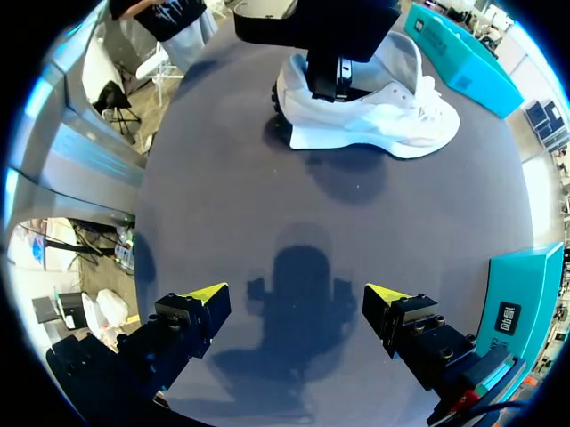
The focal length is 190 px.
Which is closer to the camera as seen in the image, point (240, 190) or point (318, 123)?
point (318, 123)

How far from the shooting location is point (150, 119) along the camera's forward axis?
1212 mm

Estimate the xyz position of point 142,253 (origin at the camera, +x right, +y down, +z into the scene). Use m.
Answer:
(-0.257, 0.058, 0.230)

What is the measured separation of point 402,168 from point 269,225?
0.20 m

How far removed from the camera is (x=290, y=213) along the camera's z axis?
22.9 centimetres

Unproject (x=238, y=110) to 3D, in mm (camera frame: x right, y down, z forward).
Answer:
(-96, -176, 258)

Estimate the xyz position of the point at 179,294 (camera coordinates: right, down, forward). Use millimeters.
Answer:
(-173, 110, 219)

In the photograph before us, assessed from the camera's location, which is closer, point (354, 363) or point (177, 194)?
point (354, 363)

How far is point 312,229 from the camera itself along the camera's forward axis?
0.739 ft

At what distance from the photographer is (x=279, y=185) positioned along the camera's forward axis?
0.23 m

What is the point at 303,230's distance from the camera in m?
0.23

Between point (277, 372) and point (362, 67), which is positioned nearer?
point (362, 67)

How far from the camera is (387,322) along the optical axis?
2.80 inches

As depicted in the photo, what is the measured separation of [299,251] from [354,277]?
0.07 metres

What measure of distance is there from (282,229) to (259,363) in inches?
7.63

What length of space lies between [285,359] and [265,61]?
51.8cm

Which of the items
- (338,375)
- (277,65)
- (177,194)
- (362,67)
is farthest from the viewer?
(277,65)

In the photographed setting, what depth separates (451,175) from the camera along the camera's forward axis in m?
0.23

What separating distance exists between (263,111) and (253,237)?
0.19 meters

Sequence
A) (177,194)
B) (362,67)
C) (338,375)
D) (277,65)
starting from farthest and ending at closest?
1. (277,65)
2. (177,194)
3. (338,375)
4. (362,67)

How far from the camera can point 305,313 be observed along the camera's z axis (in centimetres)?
21.0

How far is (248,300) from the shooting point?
21.5cm

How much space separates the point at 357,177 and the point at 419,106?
126mm
